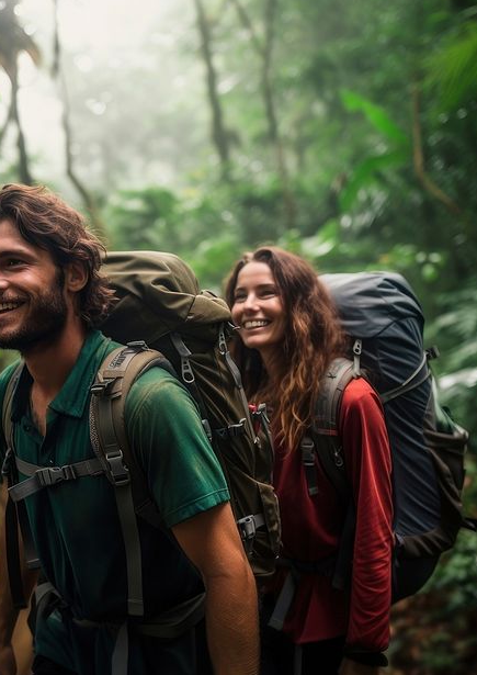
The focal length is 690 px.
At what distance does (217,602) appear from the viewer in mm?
1575

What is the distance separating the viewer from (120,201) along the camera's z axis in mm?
13205

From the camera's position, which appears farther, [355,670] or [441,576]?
[441,576]

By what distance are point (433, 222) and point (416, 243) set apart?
0.49m

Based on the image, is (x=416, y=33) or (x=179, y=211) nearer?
(x=416, y=33)

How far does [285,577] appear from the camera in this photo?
235cm

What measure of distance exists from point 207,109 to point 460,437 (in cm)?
1721

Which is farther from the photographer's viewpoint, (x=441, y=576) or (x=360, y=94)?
(x=360, y=94)

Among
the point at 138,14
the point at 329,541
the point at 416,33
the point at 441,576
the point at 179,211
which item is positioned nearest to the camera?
the point at 329,541

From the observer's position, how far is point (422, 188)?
7545 millimetres

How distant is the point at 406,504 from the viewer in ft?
7.92

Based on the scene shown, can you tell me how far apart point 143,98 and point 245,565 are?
2912cm

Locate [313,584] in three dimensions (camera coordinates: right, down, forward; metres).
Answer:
(0.24, 0.82, 2.35)

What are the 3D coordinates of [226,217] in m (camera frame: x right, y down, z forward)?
(-0.23, -2.17, 12.47)

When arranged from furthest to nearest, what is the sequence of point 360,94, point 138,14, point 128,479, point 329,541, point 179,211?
point 138,14, point 179,211, point 360,94, point 329,541, point 128,479

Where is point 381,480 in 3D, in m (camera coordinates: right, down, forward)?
(0.44, 0.44, 2.21)

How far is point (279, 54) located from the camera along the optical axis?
14.0m

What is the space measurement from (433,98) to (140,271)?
6.95 m

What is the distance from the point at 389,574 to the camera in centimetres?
216

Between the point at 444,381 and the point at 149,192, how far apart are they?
334 inches

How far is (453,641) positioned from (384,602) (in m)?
3.10

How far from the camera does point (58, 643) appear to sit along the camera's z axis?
1.86 metres

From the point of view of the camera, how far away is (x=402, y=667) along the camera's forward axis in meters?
4.88
